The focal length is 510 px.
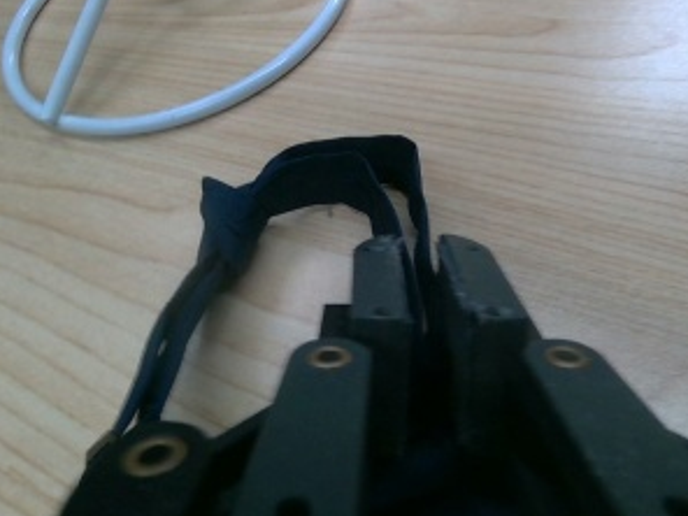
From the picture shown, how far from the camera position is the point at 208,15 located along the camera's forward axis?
0.19 m

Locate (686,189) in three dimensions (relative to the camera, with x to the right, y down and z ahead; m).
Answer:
(0.082, -0.016, 0.114)

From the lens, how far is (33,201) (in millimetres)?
161

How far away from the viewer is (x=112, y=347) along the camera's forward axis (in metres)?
0.13

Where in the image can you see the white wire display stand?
(175, 122)

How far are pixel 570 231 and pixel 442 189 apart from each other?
0.03m

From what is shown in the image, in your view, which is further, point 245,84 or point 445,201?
point 245,84

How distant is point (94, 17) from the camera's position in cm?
16.9

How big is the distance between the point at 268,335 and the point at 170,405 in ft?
0.08

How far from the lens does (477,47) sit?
151mm

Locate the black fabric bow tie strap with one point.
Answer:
(335, 177)

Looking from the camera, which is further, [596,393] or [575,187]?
[575,187]

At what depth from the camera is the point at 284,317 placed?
12.3cm

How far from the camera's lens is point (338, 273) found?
4.92 inches

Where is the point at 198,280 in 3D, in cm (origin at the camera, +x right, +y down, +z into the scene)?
(-3.1, 0.5, 11.2)

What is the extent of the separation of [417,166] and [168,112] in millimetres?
90

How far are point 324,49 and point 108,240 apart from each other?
89mm

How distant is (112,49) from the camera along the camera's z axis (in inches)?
7.50

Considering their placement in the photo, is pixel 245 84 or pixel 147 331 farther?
pixel 245 84
